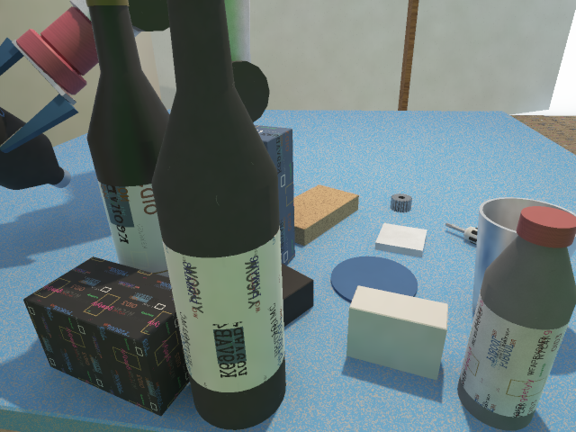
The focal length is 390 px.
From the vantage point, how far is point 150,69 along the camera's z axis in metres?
1.542

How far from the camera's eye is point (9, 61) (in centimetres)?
47.6

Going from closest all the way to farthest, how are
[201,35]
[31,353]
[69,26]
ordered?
[201,35]
[31,353]
[69,26]

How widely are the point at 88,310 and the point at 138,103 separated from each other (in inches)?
6.55

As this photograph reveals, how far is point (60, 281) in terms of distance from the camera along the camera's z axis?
33.1 cm

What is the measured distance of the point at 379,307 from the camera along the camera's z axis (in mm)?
321

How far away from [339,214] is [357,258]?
107 mm

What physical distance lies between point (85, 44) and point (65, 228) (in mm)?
276

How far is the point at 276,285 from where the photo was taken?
25.7cm

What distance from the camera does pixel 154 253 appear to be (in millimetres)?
354

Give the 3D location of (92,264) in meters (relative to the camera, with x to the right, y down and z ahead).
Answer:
(-0.179, 0.044, 0.354)

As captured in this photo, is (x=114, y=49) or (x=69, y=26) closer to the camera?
(x=114, y=49)

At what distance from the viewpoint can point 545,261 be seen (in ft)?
0.756

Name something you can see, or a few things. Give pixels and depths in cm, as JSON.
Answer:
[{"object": "tile", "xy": [401, 239], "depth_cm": 51.0}, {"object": "box", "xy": [320, 211], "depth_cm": 55.4}, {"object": "bottle", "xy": [520, 320], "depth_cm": 24.1}, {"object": "gear", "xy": [400, 202], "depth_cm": 59.9}]

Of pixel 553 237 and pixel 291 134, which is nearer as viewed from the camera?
pixel 553 237

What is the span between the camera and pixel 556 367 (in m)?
0.330

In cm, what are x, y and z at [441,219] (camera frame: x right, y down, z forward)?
(23.1, 0.5, 58.2)

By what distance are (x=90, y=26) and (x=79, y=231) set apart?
28.6 centimetres
